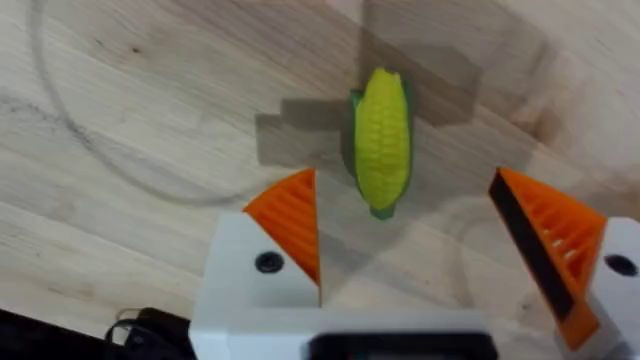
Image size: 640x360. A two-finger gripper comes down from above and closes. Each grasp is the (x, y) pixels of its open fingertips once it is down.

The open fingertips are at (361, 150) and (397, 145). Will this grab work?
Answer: No

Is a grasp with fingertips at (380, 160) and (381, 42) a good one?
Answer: No

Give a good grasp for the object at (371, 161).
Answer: [[335, 150], [422, 144]]

